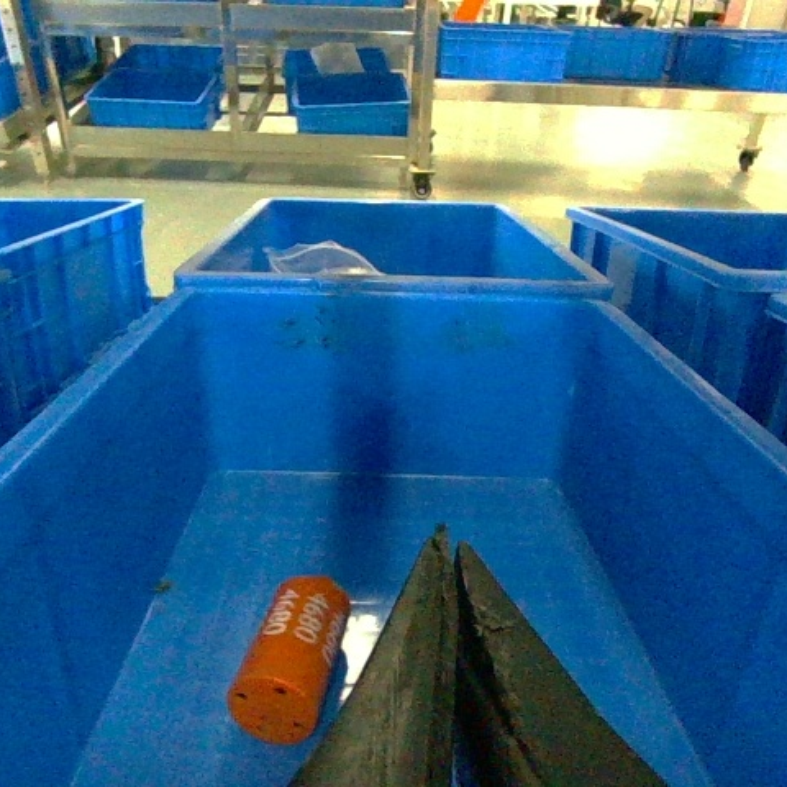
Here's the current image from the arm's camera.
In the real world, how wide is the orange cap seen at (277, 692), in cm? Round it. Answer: Approximately 4cm.
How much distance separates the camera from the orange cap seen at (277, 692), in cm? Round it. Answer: Depth: 30cm.
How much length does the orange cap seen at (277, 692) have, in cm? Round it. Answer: I'd say 9cm.
